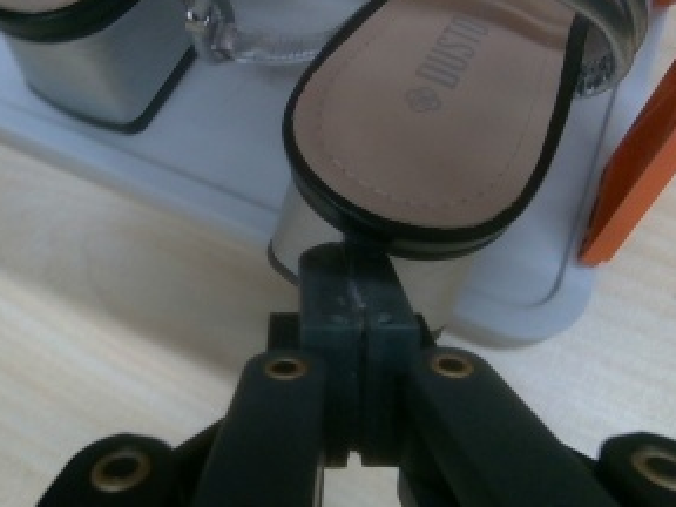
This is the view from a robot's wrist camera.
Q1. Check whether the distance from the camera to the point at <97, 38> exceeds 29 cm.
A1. No.

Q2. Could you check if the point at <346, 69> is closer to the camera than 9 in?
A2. Yes.

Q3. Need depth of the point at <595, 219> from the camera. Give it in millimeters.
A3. 159

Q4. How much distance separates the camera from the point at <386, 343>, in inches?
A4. 3.1

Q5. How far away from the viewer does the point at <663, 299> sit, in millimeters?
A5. 172

